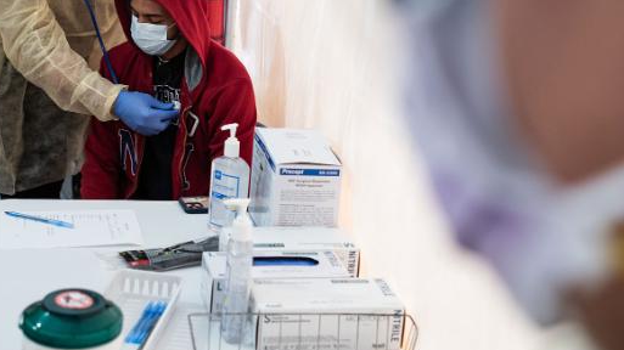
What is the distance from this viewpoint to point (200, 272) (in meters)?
1.67

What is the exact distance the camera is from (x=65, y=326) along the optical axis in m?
1.05

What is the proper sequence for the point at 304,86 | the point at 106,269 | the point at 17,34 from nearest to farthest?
the point at 106,269 → the point at 304,86 → the point at 17,34

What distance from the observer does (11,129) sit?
9.40 ft

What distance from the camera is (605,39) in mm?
328

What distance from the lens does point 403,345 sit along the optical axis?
4.66 feet

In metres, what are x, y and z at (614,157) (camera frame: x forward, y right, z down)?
(0.34, 0.11, -0.01)

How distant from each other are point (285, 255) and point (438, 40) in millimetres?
1156

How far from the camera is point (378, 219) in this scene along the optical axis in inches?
63.0

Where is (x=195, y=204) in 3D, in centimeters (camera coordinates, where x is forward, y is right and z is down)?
(202, -26, 7)

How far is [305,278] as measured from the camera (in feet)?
4.83

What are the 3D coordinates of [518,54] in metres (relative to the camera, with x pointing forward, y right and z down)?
(0.36, 0.08, -0.05)

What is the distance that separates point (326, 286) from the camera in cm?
144

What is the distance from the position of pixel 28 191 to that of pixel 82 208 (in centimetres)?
111

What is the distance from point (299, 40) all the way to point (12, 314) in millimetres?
1044

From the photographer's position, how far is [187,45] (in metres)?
2.34

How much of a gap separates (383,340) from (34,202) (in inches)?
37.6

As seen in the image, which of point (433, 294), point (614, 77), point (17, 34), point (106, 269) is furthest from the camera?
point (17, 34)

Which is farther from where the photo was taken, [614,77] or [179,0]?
[179,0]

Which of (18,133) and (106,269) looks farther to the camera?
(18,133)

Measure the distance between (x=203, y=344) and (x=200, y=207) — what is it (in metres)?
0.65

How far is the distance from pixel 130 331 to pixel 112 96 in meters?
1.13

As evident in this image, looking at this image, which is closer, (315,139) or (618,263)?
(618,263)
